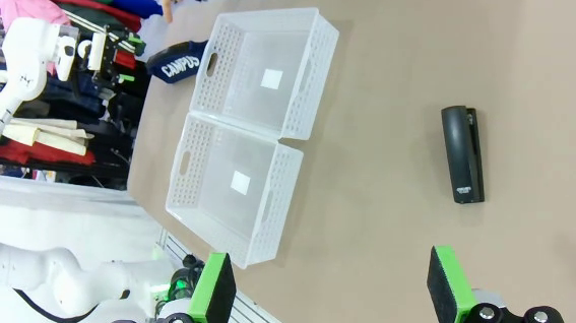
Okay, and how long is the black stapler at 459,118 (cm)? Round it. Return JSON. -> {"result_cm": 11}
From this vantage point, how far off is the black stapler at 459,118 (cm)? Round it. Return JSON. -> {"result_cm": 41}
